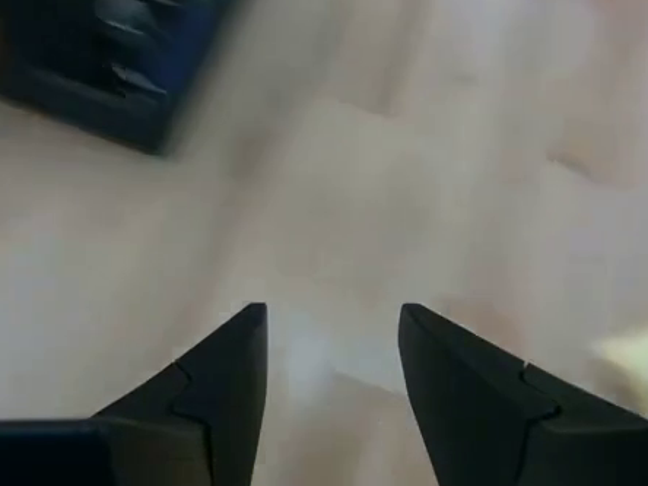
(1) Is the spot at pixel [248, 162] or the spot at pixel [62, 57] the nearer one?
Solution: the spot at pixel [62, 57]
(2) the depth at the organizer at pixel [86, 47]?
Solution: 0.210 m
(3) Does the spot at pixel [280, 59] appear deeper in the image than the spot at pixel [342, 266]?
Solution: yes
(4) Estimate the distance from the camera to the spot at pixel [504, 301].
Solution: 0.253 m
